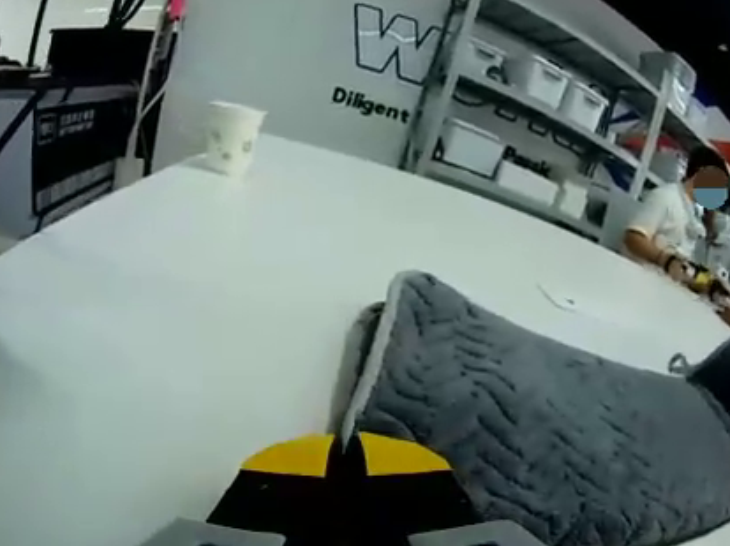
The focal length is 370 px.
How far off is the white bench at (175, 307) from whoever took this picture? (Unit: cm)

17.6 cm

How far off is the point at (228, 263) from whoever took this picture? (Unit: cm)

23.5 cm

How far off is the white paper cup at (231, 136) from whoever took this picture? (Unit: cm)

39.8 cm

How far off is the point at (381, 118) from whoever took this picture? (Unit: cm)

240.6 cm

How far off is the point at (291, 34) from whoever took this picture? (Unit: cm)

208.6 cm

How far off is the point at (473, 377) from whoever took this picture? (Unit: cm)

16.7 cm

